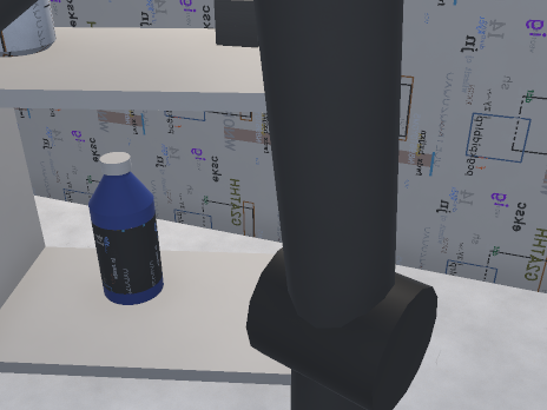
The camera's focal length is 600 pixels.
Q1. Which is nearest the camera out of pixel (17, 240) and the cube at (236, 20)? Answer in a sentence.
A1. Looking at pixel (17, 240) and the cube at (236, 20), the camera sits closer to the cube at (236, 20).

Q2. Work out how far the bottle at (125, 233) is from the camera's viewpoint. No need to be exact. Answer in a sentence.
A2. The image puts the bottle at (125, 233) at a depth of 608mm.

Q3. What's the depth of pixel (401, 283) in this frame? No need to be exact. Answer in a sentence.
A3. The image puts pixel (401, 283) at a depth of 329mm.

